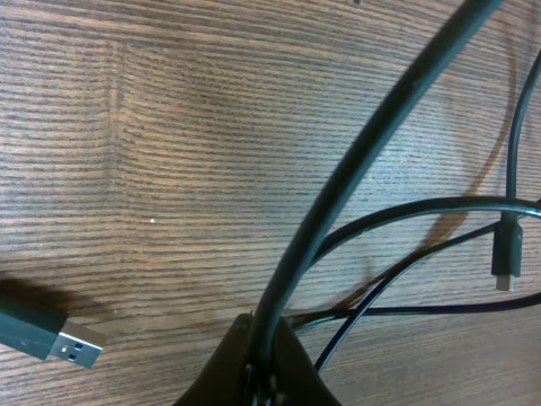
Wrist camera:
1. Which object lies further away from the lens, the spot at (478, 302) or the spot at (239, 301)?
the spot at (478, 302)
2. How far is the spot at (429, 122) from me, looking through this camera?
6.1 in
3. depth from camera for the spot at (20, 150)
3.8 in
4. what is distance of the spot at (18, 228) to the camera
4.0 in
